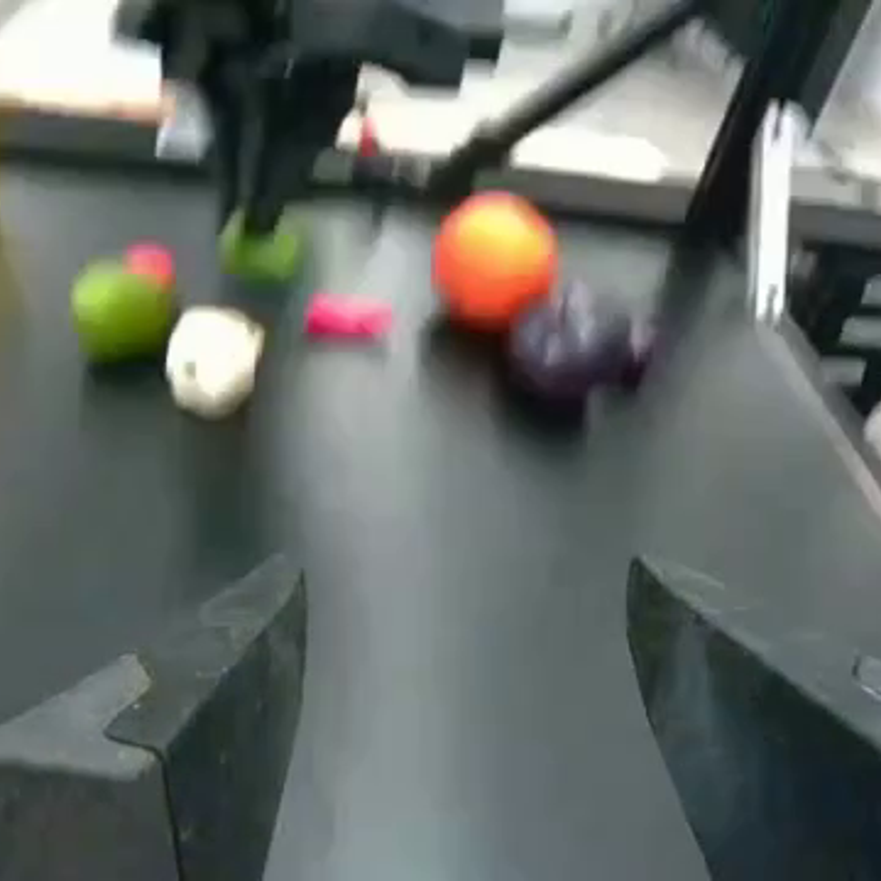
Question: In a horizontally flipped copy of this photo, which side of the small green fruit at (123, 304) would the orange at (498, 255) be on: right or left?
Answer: left

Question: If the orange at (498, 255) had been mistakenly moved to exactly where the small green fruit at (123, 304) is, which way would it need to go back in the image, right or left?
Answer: right

